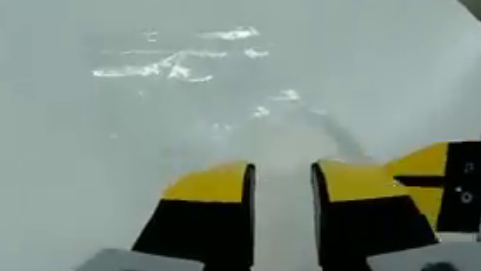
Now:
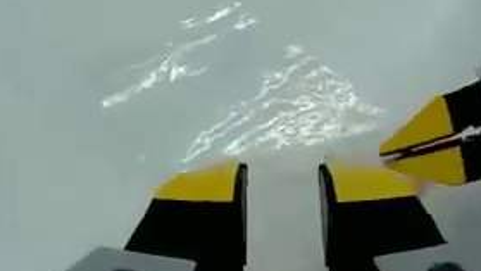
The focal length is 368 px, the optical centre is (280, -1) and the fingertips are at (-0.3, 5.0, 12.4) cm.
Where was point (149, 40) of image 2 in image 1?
[159, 32]
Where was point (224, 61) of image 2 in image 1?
[229, 78]
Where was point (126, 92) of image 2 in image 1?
[122, 71]
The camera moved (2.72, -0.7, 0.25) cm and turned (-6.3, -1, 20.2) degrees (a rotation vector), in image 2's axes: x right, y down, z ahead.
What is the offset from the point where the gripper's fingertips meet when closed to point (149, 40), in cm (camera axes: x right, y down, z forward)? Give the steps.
In image 1: (159, 32)
Lens distortion: too large to triangulate
Depth by eye ~ 31.7 cm
Right of the camera ~ -11.9 cm
Down from the camera ~ 3.7 cm
Offset = (right, down, depth) - fingertips = (-11.9, 3.7, 31.7) - (-0.3, 5.0, 12.4) = (-11.6, -1.3, 19.3) cm
Between the fingers? no
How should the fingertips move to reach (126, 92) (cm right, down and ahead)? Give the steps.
In image 1: (122, 71)
Lens distortion: too large to triangulate
Depth by eye ~ 26.4 cm
Right of the camera ~ -12.0 cm
Down from the camera ~ 7.3 cm
Offset = (right, down, depth) - fingertips = (-12.0, 7.3, 26.4) - (-0.3, 5.0, 12.4) = (-11.7, 2.3, 14.0) cm
Between the fingers? no
